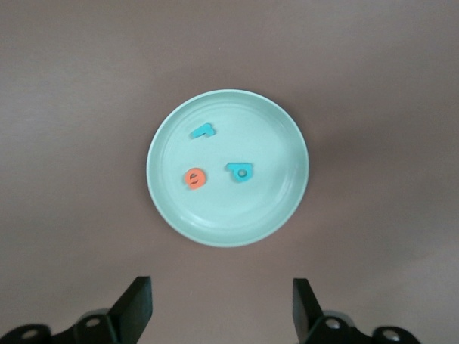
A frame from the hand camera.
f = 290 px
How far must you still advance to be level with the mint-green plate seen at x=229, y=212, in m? Approx. 0.233 m
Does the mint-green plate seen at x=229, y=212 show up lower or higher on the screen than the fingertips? Higher
